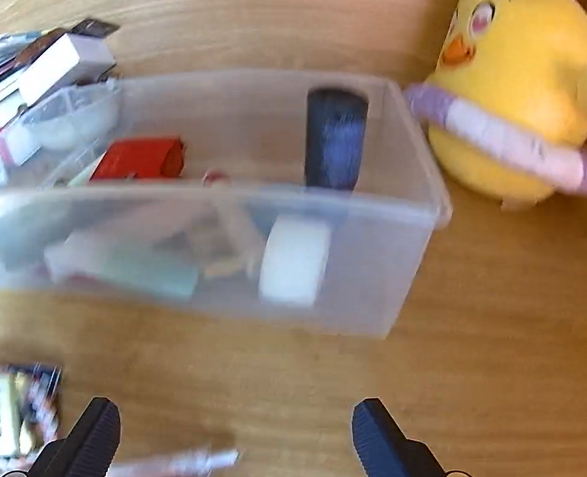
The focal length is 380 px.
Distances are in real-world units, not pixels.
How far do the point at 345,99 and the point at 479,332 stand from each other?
127mm

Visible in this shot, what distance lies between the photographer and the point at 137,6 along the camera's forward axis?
30.3 centimetres

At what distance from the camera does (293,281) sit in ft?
0.50

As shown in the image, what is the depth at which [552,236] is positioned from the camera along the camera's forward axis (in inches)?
9.48

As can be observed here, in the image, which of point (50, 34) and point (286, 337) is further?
point (50, 34)

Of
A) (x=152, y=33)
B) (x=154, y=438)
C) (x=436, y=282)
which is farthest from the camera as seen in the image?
(x=152, y=33)

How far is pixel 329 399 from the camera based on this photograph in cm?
14.5

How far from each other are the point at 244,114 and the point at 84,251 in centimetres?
15.8

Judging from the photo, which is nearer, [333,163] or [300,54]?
[333,163]

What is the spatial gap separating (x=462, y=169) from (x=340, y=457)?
0.658 feet

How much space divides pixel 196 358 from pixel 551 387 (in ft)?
0.58

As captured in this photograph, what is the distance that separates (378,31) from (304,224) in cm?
27.4

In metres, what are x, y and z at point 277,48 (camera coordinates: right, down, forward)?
(-0.009, -0.183, 0.331)

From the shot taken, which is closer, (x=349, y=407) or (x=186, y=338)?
(x=349, y=407)

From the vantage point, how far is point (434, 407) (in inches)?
5.61

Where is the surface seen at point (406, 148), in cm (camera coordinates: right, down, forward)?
(5.6, -4.5, 17.9)

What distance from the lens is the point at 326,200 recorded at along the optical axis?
4.82 inches

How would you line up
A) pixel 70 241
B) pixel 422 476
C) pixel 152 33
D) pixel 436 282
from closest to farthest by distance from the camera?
pixel 422 476 < pixel 70 241 < pixel 436 282 < pixel 152 33

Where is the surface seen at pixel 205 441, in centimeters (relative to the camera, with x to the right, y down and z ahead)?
(-3.3, 7.8, 12.9)

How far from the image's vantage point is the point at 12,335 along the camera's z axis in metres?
0.16

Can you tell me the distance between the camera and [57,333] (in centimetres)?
16.6

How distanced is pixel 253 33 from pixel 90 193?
266mm

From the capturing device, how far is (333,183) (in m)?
0.17
